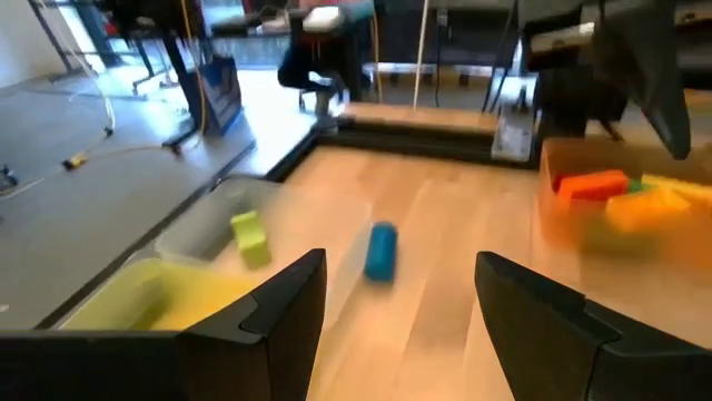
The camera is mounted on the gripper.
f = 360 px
How much is the width of the blue block seen at (379, 250)? [cm] Digits only.

3.0

Longest visible extent of the blue block seen at (379, 250)? [cm] Digits only.

6.6

